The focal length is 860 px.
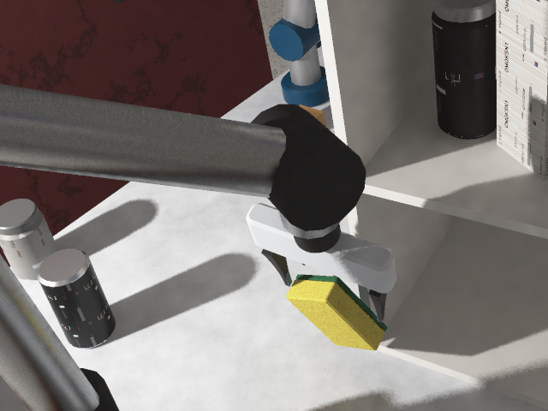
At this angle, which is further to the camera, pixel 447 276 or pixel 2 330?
pixel 447 276

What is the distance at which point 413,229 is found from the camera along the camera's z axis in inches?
40.87

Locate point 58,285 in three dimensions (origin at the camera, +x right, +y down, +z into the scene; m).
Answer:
(-0.258, 0.096, 1.033)

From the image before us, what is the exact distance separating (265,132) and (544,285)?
0.52m

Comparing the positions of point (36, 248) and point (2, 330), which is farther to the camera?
point (36, 248)

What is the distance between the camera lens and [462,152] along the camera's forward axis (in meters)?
0.87

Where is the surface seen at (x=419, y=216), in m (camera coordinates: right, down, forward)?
(0.178, 0.013, 1.045)

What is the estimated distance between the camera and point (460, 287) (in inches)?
41.89

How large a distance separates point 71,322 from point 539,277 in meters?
0.58

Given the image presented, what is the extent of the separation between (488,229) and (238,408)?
0.41 m

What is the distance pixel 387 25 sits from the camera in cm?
84.7

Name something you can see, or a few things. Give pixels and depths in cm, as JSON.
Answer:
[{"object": "jar", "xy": [23, 236], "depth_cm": 117.6}, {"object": "can", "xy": [76, 298], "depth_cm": 105.0}, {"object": "sponge", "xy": [336, 311], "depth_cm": 90.0}]

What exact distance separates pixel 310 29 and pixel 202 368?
0.60 meters

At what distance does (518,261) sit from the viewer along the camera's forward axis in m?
1.08

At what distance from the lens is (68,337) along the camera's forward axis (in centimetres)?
110.3

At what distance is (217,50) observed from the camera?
190.2 cm

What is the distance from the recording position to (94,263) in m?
1.24
